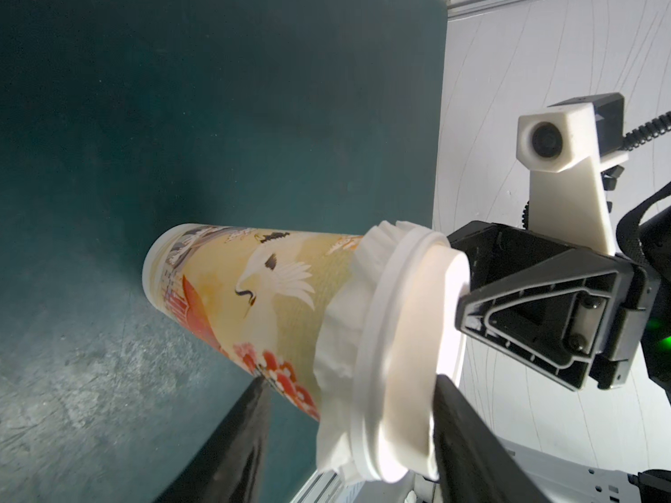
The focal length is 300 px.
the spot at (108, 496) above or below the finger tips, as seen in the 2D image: below
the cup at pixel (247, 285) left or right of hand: left
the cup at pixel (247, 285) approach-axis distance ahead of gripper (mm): 40
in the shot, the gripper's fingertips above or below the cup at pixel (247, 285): below
